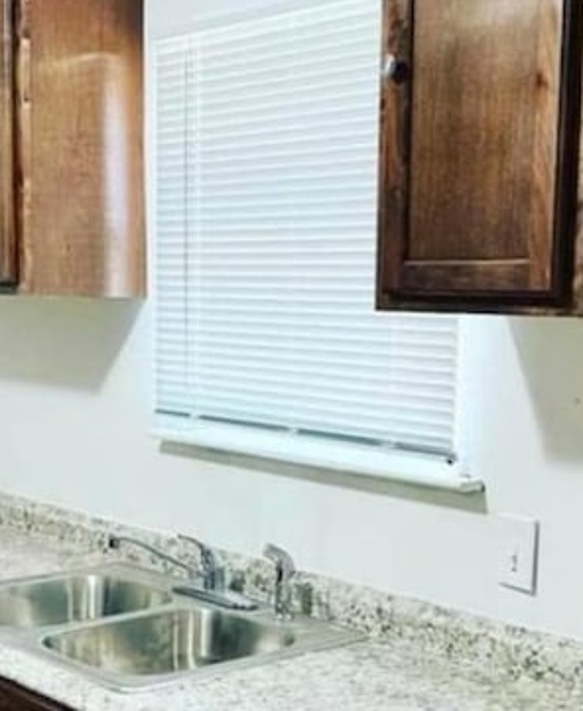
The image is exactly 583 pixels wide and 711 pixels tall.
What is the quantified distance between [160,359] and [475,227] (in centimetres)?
127

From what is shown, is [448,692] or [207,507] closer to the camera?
[448,692]

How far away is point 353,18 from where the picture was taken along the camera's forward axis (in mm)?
2405

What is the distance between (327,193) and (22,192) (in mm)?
692

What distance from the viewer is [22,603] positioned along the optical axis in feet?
8.88

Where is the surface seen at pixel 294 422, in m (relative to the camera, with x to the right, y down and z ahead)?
(0.01, 0.14, 2.58)

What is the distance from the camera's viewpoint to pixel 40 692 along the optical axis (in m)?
2.07

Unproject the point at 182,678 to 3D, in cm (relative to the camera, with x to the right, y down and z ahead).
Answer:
(-18, 52, 203)

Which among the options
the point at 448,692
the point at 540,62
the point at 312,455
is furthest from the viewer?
the point at 312,455

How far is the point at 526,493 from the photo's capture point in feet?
6.96

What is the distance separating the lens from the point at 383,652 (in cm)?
224

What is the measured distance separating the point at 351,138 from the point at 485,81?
0.67 m

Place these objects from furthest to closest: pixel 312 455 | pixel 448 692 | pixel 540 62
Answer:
pixel 312 455, pixel 448 692, pixel 540 62

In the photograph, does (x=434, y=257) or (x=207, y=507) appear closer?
(x=434, y=257)

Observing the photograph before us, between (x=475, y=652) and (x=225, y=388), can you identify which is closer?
(x=475, y=652)

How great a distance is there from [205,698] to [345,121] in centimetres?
111

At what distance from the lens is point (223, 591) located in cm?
263

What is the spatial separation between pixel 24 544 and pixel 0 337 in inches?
25.2

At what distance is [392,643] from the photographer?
2.31 meters

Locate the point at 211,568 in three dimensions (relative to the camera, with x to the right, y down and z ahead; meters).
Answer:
(-0.17, 0.45, 2.65)

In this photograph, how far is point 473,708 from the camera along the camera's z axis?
193 centimetres

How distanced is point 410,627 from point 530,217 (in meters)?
0.90

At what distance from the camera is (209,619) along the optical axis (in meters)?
2.53
